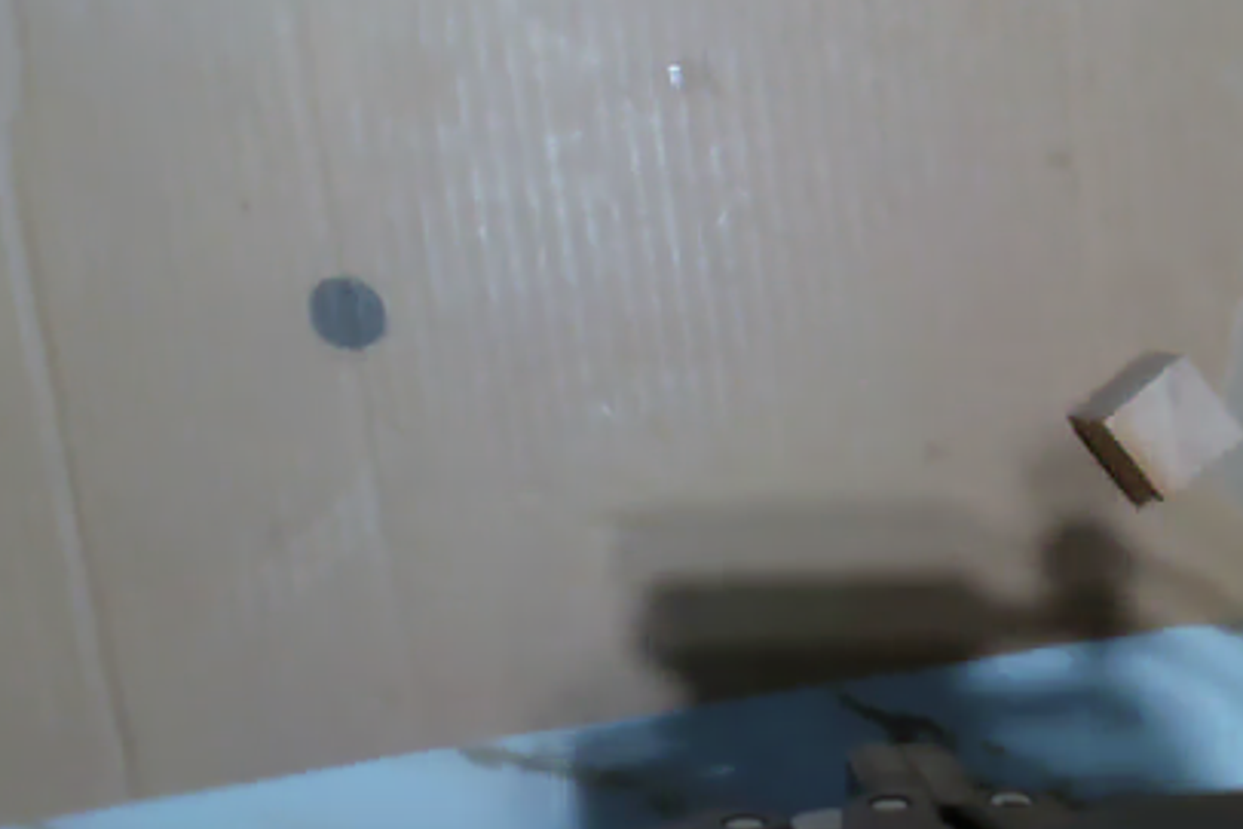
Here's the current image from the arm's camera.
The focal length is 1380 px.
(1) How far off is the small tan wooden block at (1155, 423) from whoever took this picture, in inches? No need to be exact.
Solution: The camera is 15 in from the small tan wooden block at (1155, 423).
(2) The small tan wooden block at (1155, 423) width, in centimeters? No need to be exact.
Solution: roughly 4 cm
